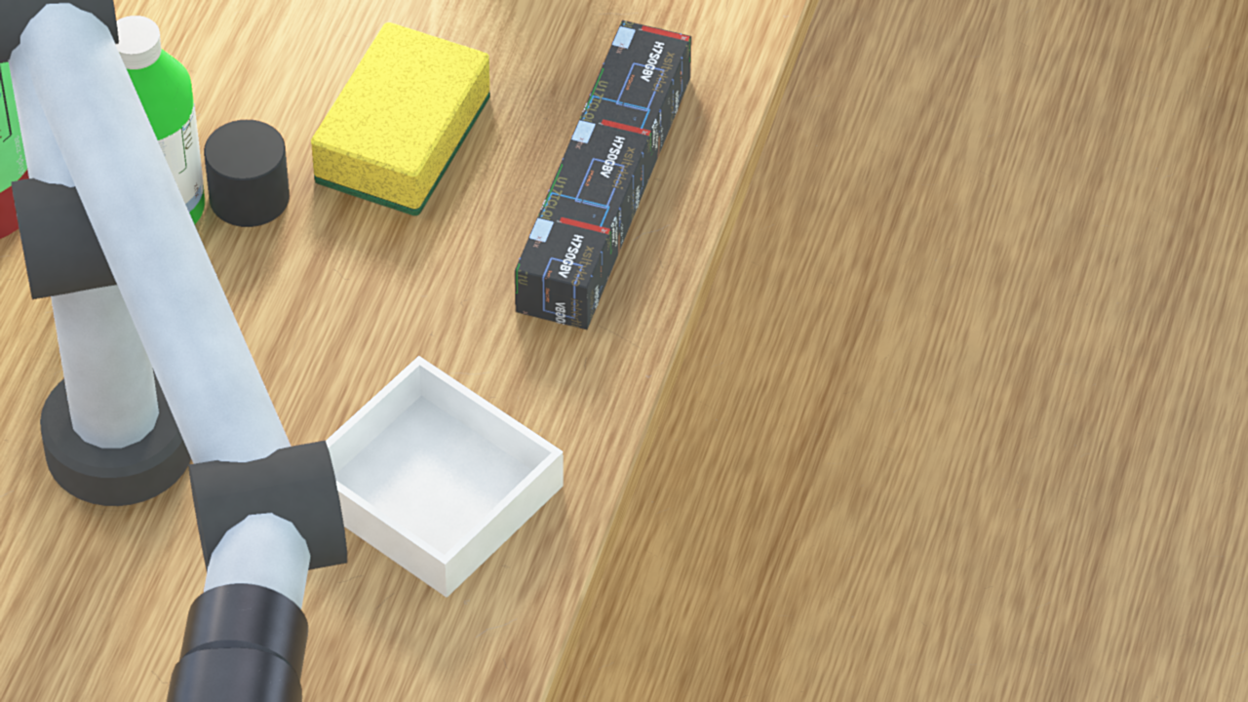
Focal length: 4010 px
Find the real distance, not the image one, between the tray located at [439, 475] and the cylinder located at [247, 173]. ~0.23 meters
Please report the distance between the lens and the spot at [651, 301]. Its depth is about 2.39 meters.
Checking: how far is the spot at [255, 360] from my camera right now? Close to 2.36 meters.
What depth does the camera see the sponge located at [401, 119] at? About 2.42 meters.
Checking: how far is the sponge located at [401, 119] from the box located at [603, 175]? It's about 0.13 meters.
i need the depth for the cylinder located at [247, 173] About 2.39 meters from the camera.
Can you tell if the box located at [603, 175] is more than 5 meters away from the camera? nope
